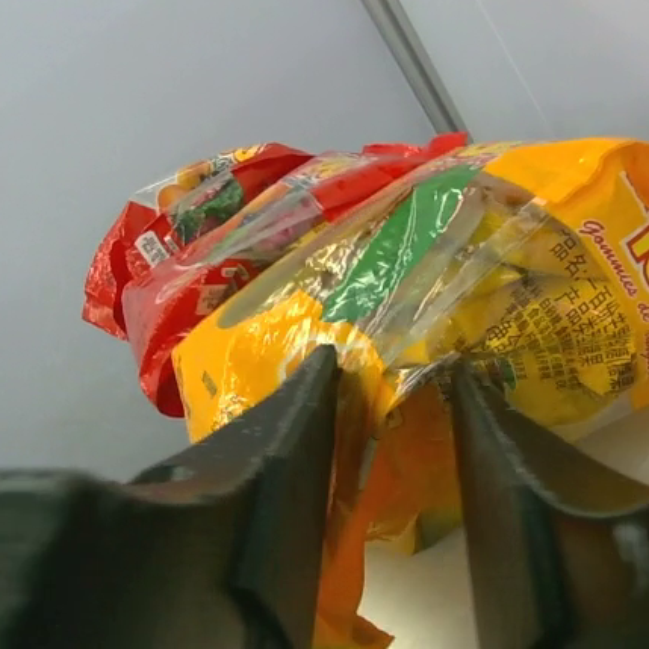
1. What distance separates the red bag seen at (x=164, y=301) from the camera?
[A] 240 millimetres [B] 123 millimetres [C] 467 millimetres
A
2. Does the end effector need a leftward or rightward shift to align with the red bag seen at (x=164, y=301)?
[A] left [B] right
A
